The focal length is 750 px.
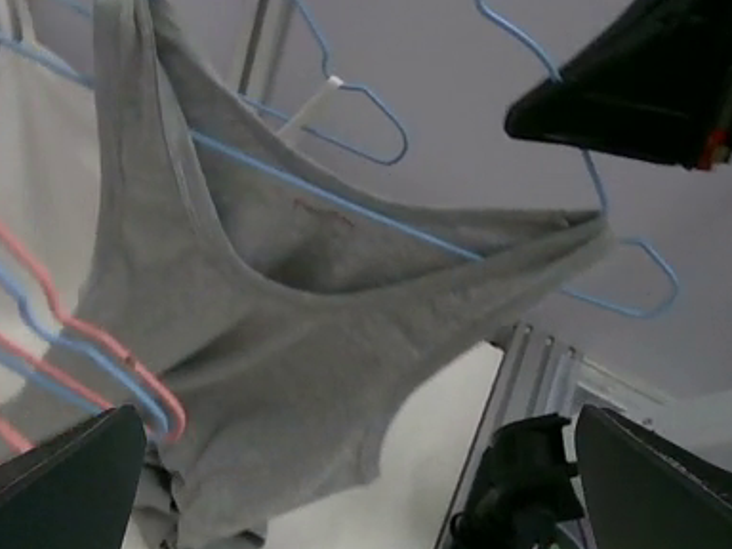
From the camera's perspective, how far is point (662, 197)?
757 mm

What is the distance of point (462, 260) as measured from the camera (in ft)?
1.333

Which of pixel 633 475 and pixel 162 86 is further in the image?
pixel 162 86

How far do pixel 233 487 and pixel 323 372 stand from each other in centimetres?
13.2

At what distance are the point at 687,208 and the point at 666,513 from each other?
2.343 ft

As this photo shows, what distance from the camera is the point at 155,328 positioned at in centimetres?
44.6

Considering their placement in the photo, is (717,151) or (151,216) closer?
(717,151)

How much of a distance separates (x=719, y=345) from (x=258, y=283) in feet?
2.063

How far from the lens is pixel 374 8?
743mm

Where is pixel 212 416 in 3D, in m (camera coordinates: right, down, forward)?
(-0.106, 0.099, 0.512)

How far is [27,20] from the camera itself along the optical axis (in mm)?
558

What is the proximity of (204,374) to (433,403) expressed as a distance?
36.6 cm

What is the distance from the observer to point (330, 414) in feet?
1.596

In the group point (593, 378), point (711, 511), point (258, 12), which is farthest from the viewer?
point (593, 378)

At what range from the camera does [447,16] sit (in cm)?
72.2

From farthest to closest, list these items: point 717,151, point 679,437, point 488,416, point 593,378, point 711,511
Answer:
point 593,378 → point 488,416 → point 679,437 → point 717,151 → point 711,511

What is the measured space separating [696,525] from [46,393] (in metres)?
0.538

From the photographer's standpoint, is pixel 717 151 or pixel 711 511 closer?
pixel 711 511

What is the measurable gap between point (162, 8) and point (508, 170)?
1.700 feet

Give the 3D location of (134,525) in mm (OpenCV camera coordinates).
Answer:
(-187, 202, 586)

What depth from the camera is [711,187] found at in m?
0.735

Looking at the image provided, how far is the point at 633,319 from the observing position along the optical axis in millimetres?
856

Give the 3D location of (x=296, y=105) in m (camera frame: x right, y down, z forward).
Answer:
(-0.075, -0.180, 0.822)
